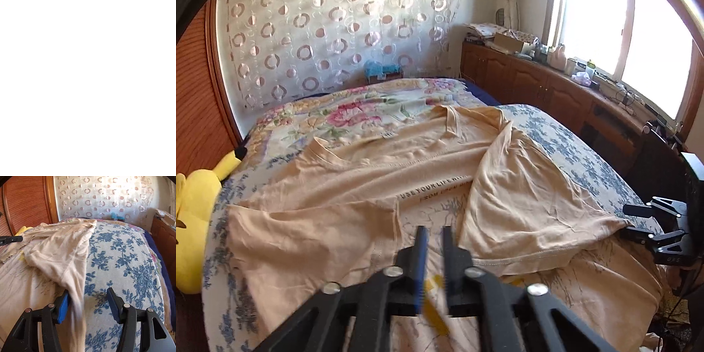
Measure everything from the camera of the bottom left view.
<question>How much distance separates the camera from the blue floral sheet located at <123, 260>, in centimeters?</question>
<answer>18.6</answer>
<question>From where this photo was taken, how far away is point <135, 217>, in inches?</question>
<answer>59.6</answer>
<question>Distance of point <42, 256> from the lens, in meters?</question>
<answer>0.184</answer>
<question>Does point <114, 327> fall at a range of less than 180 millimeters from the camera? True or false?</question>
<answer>True</answer>
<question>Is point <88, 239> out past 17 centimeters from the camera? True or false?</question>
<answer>True</answer>
